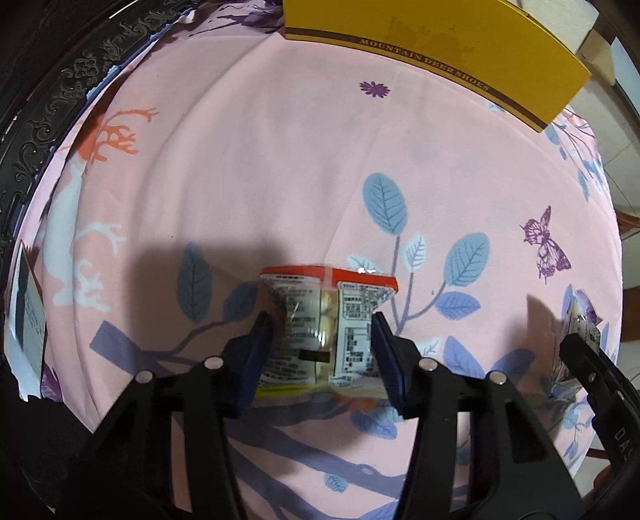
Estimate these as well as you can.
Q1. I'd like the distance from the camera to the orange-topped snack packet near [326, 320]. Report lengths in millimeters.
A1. 100 mm

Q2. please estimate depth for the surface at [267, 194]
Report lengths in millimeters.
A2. 146 mm

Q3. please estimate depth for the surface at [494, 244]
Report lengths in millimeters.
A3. 139 mm

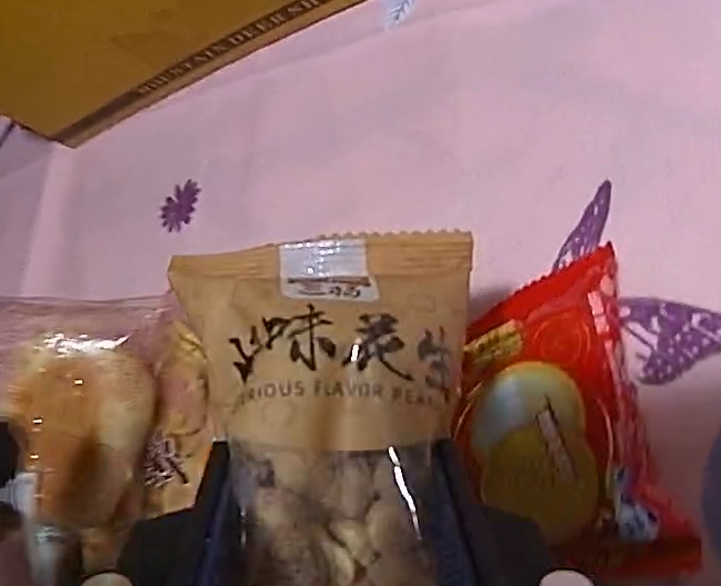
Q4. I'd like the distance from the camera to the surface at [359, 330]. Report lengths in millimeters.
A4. 121 mm

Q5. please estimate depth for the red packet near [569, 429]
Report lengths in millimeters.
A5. 154 mm

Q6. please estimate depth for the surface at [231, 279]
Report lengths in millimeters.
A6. 134 mm

